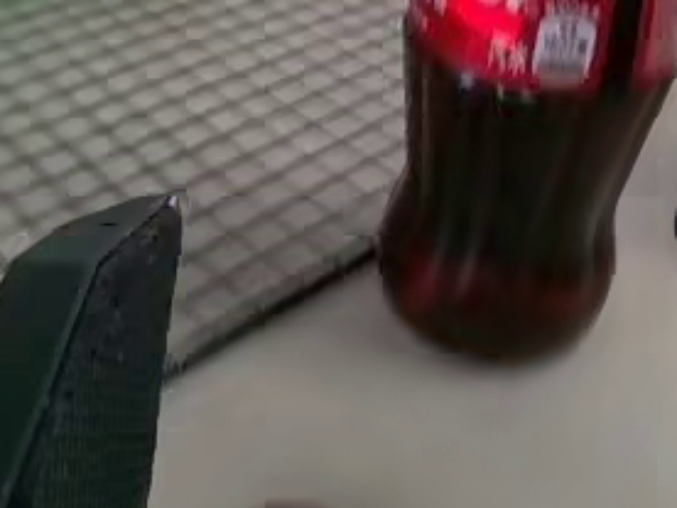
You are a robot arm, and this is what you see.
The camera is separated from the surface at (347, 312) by 24 centimetres.
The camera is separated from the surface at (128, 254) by 9 centimetres.
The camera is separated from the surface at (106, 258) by 8 centimetres.
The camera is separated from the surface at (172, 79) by 31 centimetres.
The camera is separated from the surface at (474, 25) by 18 centimetres.
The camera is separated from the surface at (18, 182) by 27 centimetres.
